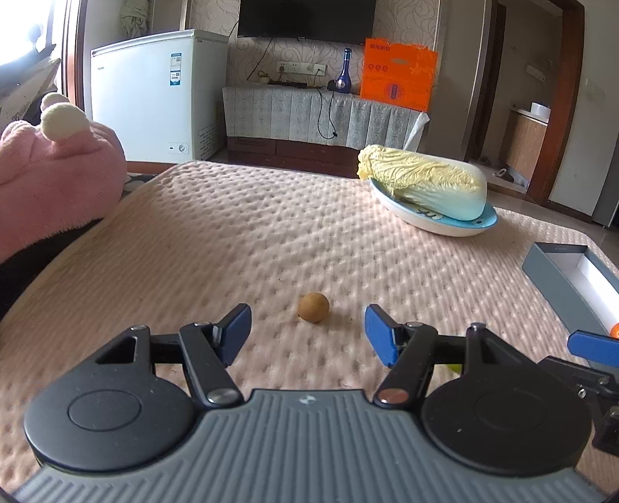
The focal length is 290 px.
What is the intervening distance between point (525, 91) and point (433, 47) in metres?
2.009

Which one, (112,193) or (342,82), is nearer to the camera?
(112,193)

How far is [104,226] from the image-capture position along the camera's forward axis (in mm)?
282

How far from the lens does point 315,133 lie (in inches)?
63.77

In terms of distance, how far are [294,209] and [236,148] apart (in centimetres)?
154.4

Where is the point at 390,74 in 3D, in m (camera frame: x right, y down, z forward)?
(0.454, -0.935, 1.372)

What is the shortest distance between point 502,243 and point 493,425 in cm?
40.4

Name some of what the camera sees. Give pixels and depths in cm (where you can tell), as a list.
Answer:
- pink plush toy [50, 170]
- dark television [305, 19]: 150.4 cm
- pink quilted cover [240, 240]: 30.0 cm
- white chest freezer [154, 96]: 134.7 cm
- blue bottle [344, 71]: 162.5 cm
- orange box [398, 74]: 135.8 cm

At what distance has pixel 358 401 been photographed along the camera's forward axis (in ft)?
0.180

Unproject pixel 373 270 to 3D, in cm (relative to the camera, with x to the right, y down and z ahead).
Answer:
(6.4, 2.8, 28.1)

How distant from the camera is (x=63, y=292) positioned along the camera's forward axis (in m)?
0.194

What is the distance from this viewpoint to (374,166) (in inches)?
15.59

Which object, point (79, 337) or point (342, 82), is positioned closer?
point (79, 337)

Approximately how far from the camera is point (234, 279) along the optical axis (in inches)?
9.80

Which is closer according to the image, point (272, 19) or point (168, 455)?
point (168, 455)

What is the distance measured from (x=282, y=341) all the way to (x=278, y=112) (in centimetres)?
162.6

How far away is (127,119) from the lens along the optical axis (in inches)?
56.03

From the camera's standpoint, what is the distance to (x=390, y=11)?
144.9cm
